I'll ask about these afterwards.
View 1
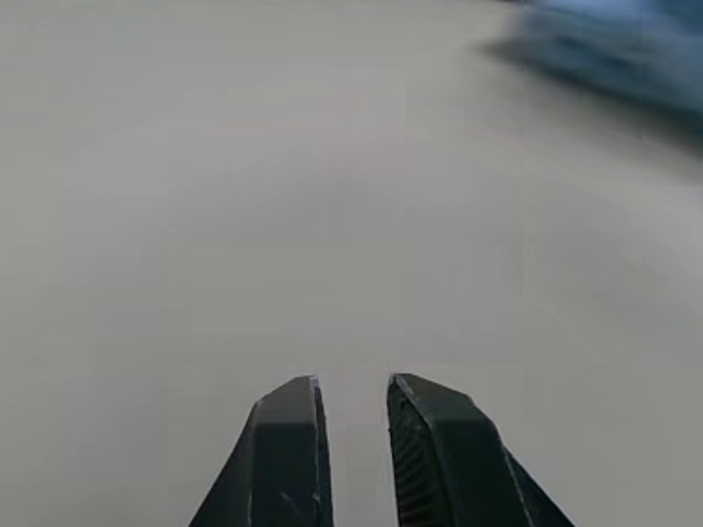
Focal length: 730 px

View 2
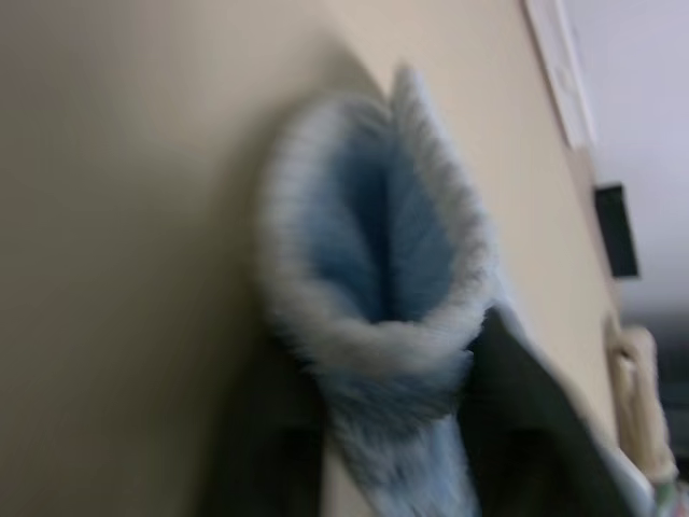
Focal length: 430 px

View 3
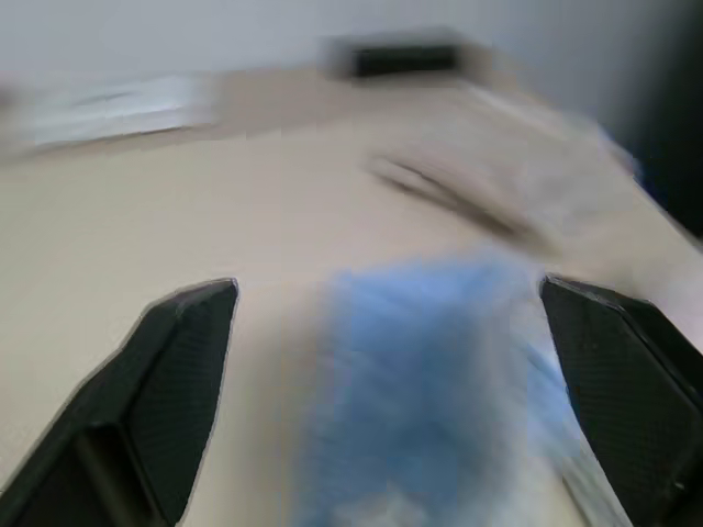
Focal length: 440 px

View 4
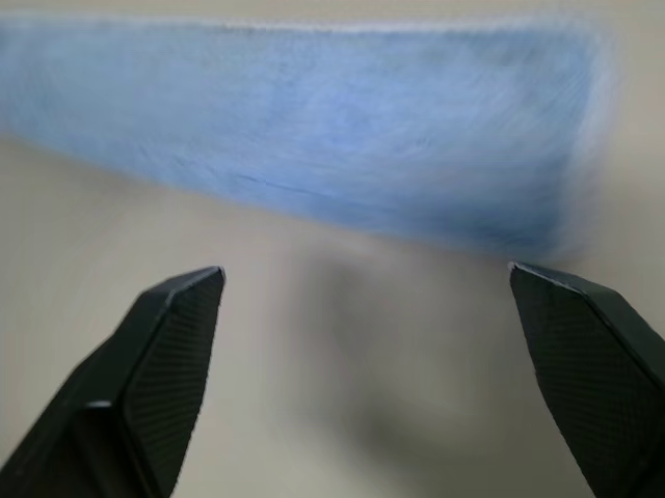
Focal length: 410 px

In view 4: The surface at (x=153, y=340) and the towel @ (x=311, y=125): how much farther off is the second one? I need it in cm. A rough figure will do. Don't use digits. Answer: eleven centimetres
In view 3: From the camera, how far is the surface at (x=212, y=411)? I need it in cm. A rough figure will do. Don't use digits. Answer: eight centimetres
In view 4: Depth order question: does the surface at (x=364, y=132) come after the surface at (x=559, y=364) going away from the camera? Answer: yep
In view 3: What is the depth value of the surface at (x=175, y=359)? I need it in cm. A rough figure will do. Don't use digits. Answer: seven centimetres
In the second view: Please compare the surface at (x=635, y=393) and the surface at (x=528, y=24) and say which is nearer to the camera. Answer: the surface at (x=528, y=24)
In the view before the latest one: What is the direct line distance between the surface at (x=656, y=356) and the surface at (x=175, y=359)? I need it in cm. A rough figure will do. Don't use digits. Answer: seven centimetres
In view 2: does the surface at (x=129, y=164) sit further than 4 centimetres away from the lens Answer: yep
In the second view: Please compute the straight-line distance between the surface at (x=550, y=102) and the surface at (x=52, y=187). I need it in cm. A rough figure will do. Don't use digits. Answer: forty-two centimetres
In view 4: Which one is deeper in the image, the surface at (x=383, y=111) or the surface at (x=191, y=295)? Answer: the surface at (x=383, y=111)
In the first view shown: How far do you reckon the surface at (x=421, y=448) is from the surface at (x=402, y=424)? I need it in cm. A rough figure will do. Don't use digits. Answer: one centimetre
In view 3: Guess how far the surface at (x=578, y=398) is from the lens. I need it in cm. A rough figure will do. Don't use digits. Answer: nine centimetres
